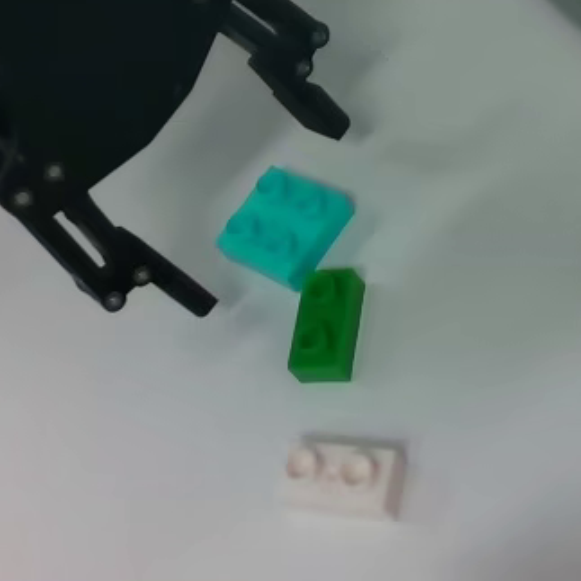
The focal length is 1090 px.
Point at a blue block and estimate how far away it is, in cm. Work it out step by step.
Location: (292, 218)
Opposite edges: (255, 268), (315, 183)
Span in the image = √((315 − 255)² + (268 − 183)²) = 104 px
True span ≈ 3.2 cm
Depth = focal length × true span ÷ span in the image = 1090 × 3.2 ÷ 104 = 33.5 cm
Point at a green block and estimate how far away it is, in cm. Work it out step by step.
Location: (328, 326)
Opposite edges: (318, 382), (335, 270)
Span in the image = √((335 − 318)² + (382 − 270)²) = 113 px
True span ≈ 3.2 cm
Depth = focal length × true span ÷ span in the image = 1090 × 3.2 ÷ 113 = 30.9 cm
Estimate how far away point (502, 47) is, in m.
0.34
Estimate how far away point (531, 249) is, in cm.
30.0
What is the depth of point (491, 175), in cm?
31.9
